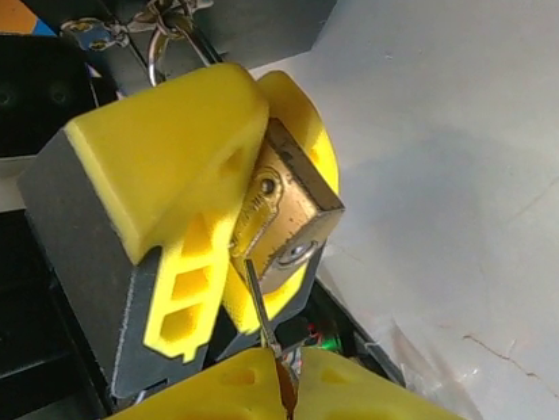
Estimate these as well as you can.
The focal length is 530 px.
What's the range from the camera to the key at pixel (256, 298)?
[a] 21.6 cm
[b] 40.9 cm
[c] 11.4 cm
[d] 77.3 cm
c
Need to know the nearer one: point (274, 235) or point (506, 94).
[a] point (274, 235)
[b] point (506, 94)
a
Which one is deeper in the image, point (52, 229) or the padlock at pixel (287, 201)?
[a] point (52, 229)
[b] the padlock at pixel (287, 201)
a
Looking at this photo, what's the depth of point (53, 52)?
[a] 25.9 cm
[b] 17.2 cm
b
